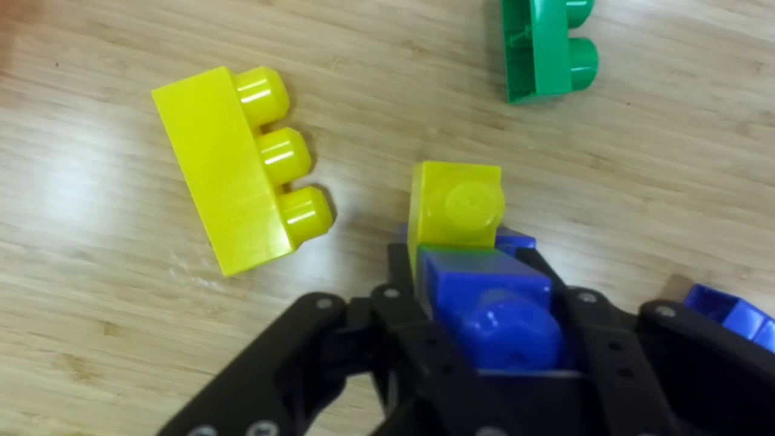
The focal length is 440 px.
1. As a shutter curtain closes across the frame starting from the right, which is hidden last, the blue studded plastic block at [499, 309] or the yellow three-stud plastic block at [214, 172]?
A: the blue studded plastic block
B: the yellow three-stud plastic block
B
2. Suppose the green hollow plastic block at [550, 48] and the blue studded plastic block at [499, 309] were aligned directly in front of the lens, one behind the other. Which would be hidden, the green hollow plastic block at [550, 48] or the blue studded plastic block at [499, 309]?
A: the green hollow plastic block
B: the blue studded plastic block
A
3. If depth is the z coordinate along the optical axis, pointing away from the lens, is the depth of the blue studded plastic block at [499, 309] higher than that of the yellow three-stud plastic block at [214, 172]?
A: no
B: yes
A
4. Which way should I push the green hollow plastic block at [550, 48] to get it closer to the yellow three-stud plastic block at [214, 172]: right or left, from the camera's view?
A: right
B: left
B
